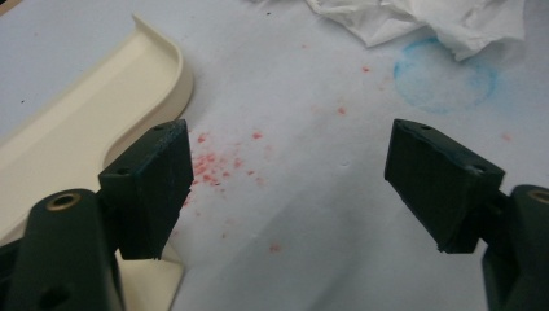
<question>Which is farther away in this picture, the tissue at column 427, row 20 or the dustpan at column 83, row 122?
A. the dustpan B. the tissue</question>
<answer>A.</answer>
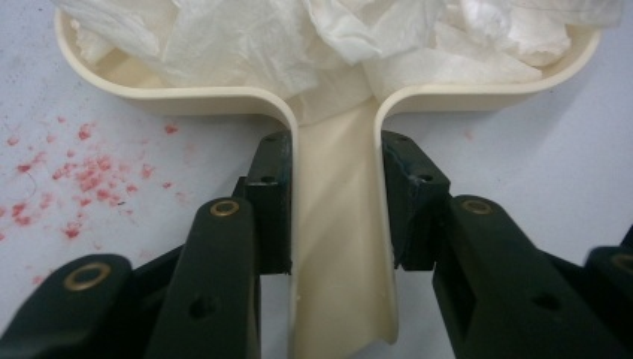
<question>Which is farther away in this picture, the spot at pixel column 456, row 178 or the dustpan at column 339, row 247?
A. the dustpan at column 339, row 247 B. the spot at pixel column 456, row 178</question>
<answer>B.</answer>
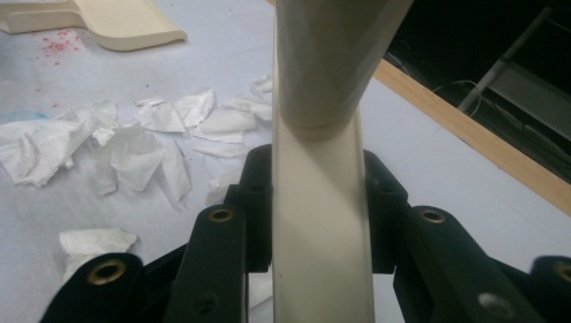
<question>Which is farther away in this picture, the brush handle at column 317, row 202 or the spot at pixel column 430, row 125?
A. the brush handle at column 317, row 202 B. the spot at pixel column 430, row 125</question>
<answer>B.</answer>
